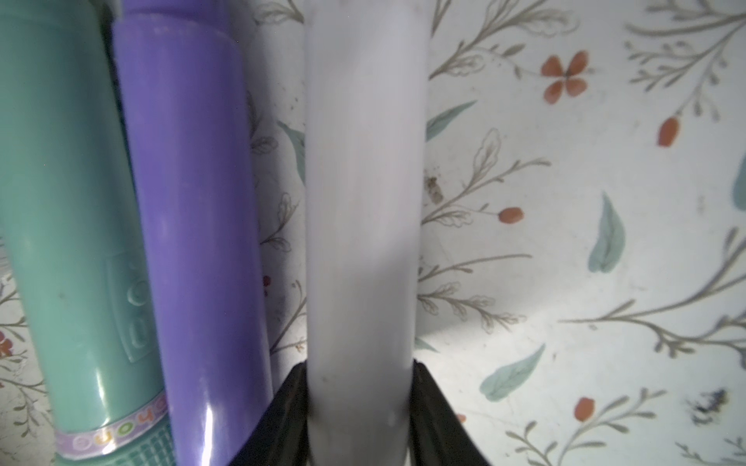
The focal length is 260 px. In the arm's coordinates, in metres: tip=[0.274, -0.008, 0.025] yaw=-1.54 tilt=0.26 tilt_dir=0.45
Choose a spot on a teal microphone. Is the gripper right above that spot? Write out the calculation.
Teal microphone: pixel (68, 201)
Spot straight below the gripper: (368, 344)
Error right in the picture ≈ -0.091 m
Error up in the picture ≈ 0.059 m
Picture right, in the arm's axes = (cos(yaw), sin(yaw)) = (cos(-1.54), sin(-1.54)) = (0.031, -1.000)
Picture up, in the arm's axes = (-sin(yaw), cos(yaw)) = (1.000, 0.031)
Move = error right · picture right + error up · picture up = -0.091 · (0.031, -1.000) + 0.059 · (1.000, 0.031) = (0.056, 0.093) m
Goal = tip + move = (0.274, -0.008) + (0.056, 0.093) = (0.330, 0.085) m
Length of the move = √(0.056² + 0.093²) = 0.109 m
Lined up (within 0.02 m)? 0.109 ≥ 0.02, so no
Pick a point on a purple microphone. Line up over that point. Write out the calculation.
Purple microphone: pixel (193, 201)
Spot straight below the gripper: (368, 344)
Error right in the picture ≈ -0.048 m
Error up in the picture ≈ 0.061 m
Picture right, in the arm's axes = (cos(yaw), sin(yaw)) = (cos(-1.54), sin(-1.54)) = (0.031, -1.000)
Picture up, in the arm's axes = (-sin(yaw), cos(yaw)) = (1.000, 0.031)
Move = error right · picture right + error up · picture up = -0.048 · (0.031, -1.000) + 0.061 · (1.000, 0.031) = (0.060, 0.050) m
Goal = tip + move = (0.274, -0.008) + (0.060, 0.050) = (0.334, 0.042) m
Length of the move = √(0.060² + 0.050²) = 0.078 m
Lined up already (within 0.02 m)? 0.078 ≥ 0.02, so no
